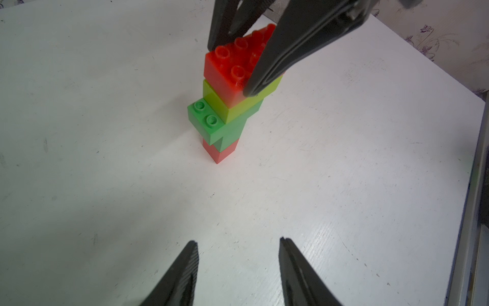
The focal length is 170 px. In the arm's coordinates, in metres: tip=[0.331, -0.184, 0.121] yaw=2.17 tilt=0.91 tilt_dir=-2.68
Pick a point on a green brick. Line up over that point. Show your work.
Green brick: at (204, 118)
Where the gripper would land: (224, 241)
Offset right in the image ≈ -0.028 m
Offset up in the image ≈ 0.088 m
Image right, in the arm's axes = (cos(yaw), sin(yaw)) = (cos(2.17), sin(2.17)) = (-0.564, 0.826)
Image up, in the arm's axes = (-sin(yaw), cos(yaw)) = (-0.826, -0.564)
Move = offset right · image right + offset up · image up = -0.028 · (-0.564, 0.826) + 0.088 · (-0.826, -0.564) = (-0.057, -0.073) m
Target = tip + move = (0.331, -0.184) + (-0.057, -0.073) = (0.274, -0.257) m
Length of the move = √((-0.057)² + (-0.073)²) = 0.093 m
Lined up already (within 0.02 m)? 0.093 ≥ 0.02, so no
